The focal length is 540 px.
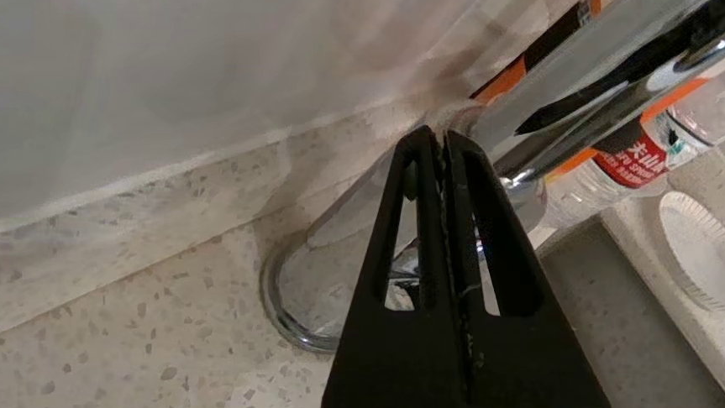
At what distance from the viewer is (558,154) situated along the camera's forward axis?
13.2 cm

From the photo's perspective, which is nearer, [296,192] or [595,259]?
[296,192]

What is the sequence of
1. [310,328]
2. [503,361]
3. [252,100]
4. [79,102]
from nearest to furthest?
[503,361] → [79,102] → [252,100] → [310,328]

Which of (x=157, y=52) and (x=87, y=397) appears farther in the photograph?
(x=87, y=397)

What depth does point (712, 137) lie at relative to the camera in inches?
10.01

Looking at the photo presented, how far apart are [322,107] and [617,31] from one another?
0.394 ft

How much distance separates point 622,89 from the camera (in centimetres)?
11.5

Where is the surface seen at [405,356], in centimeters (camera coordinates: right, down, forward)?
(0.6, 2.1, 7.4)

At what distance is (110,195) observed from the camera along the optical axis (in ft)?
0.533

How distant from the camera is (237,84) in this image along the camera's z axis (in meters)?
0.155

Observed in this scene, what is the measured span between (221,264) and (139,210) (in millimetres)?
57

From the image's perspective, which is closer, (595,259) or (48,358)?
(48,358)

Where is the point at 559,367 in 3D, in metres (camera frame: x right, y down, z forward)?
(0.026, 0.022, 0.072)

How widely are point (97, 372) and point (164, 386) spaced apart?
0.88 inches

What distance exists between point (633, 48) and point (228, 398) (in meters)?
0.175

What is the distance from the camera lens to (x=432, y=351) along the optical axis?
7.5 centimetres

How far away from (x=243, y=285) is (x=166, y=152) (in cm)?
7.5

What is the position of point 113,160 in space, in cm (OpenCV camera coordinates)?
(-6.8, -1.2, 15.0)

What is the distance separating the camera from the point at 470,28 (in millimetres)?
229

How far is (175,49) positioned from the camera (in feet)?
0.415

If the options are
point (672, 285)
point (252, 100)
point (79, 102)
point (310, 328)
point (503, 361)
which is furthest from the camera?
point (672, 285)

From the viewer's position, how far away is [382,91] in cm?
23.3
